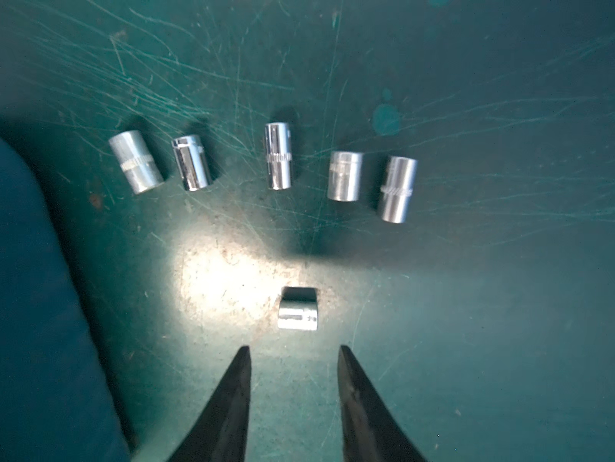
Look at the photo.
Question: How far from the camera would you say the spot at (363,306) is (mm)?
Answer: 137 millimeters

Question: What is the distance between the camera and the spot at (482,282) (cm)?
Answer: 13.6 centimeters

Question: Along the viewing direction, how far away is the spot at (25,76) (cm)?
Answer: 10.0 centimeters

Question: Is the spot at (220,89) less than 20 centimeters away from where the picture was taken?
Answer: yes

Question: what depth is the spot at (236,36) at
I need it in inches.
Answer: 4.0 inches

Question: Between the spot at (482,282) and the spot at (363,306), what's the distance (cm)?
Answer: 5.9 centimeters

